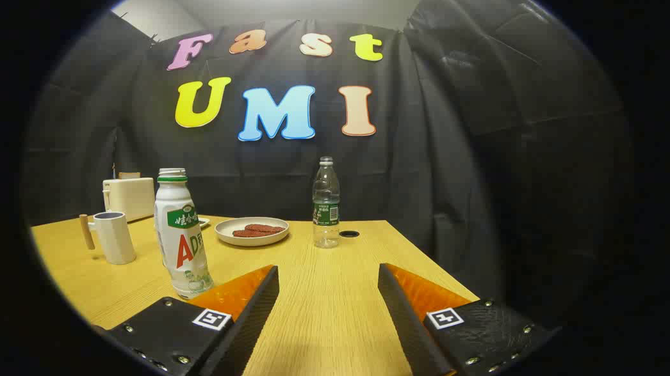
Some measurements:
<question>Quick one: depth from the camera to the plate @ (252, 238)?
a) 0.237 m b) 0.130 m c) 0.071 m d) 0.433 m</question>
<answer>d</answer>
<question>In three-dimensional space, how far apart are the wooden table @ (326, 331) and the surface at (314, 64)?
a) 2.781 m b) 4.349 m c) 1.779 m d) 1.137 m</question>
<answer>d</answer>
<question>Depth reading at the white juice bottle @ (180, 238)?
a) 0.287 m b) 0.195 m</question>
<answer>b</answer>
